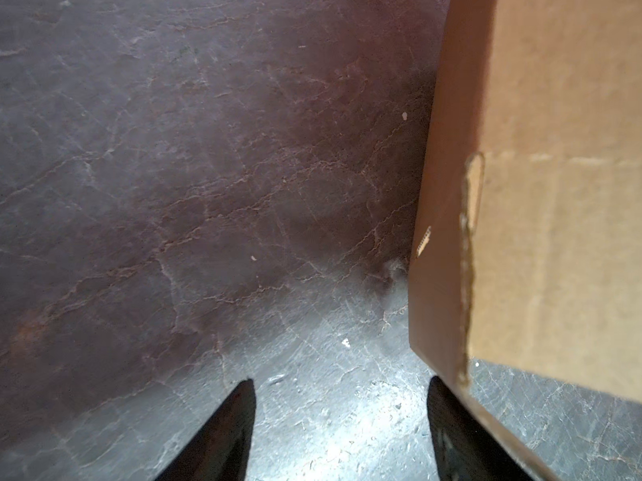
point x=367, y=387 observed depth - 180mm
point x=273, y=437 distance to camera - 160mm
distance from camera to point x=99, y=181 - 161mm
